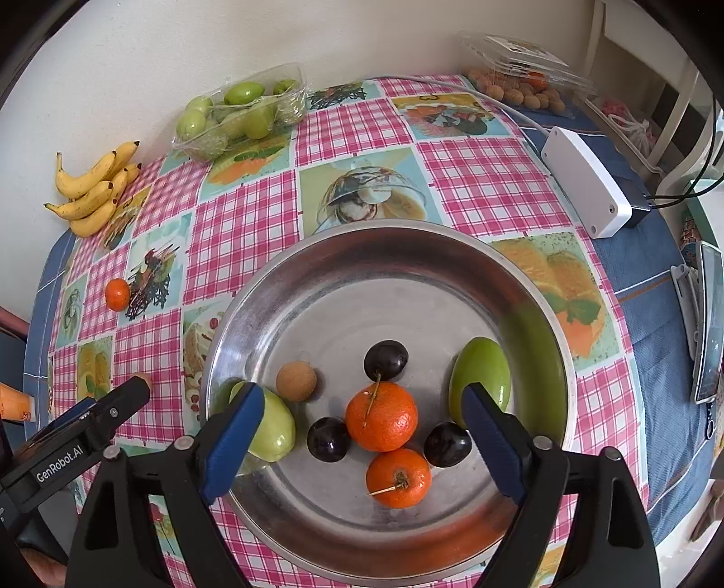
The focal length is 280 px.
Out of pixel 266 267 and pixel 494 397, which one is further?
pixel 266 267

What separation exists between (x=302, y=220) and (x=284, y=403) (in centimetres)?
15.1

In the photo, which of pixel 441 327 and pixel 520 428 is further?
pixel 441 327

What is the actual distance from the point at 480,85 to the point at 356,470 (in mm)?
469

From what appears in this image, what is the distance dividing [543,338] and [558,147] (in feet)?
0.68

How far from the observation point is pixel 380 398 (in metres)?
0.14

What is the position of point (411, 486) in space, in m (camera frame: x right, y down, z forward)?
(0.027, 0.093, 0.124)

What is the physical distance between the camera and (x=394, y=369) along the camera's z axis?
156 mm

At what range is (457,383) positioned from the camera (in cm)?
14.7

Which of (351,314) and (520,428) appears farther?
(351,314)

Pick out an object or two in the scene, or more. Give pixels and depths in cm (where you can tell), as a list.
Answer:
- phone [708,321]
- small brown fruit [297,381]: 16.5 cm
- steel bowl [475,253]: 16.4 cm
- white box [586,186]

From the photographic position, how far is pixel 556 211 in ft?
0.65

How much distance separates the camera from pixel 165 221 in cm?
26.7

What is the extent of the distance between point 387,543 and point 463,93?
491 millimetres

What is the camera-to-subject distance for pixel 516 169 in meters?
0.22

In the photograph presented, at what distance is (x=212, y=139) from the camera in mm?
252

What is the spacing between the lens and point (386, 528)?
0.14 m

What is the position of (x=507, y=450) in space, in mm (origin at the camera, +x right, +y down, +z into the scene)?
(44, 42, 68)
